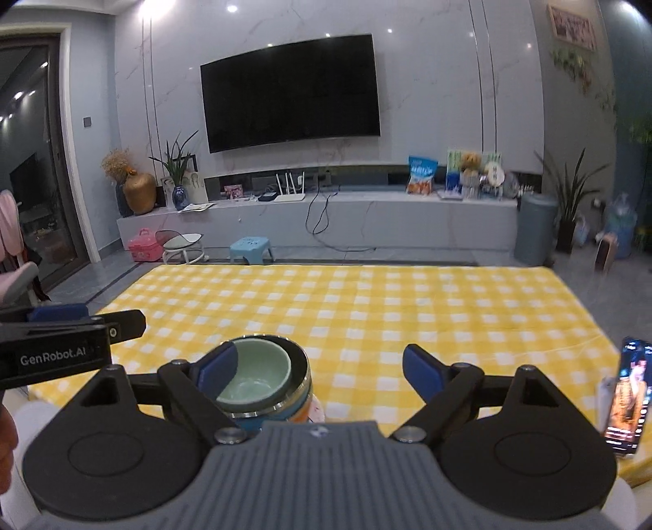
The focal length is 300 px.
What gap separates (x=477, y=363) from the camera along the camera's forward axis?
0.422 meters

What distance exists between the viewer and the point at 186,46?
1.711 m

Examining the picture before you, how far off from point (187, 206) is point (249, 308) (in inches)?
74.53

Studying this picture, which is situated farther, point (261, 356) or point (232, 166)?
point (232, 166)

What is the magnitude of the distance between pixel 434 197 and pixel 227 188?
1.508m

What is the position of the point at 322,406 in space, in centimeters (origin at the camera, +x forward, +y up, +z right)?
(38.7, -17.7, 0.1)

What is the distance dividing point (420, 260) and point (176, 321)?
1.427 metres

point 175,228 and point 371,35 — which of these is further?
point 175,228

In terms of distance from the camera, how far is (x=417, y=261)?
169.4 cm

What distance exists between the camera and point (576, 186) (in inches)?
55.99

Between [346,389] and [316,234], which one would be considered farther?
[316,234]

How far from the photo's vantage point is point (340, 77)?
1.606 m

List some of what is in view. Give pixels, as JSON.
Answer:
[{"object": "plate", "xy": [315, 410]}]

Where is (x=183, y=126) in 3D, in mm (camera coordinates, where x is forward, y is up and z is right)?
(2035, 1169, -1087)

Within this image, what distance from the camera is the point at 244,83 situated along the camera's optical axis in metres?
1.725

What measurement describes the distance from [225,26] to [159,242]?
164.5cm

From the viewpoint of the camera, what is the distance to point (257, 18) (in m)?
1.546

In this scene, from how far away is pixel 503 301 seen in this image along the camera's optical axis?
0.560 metres
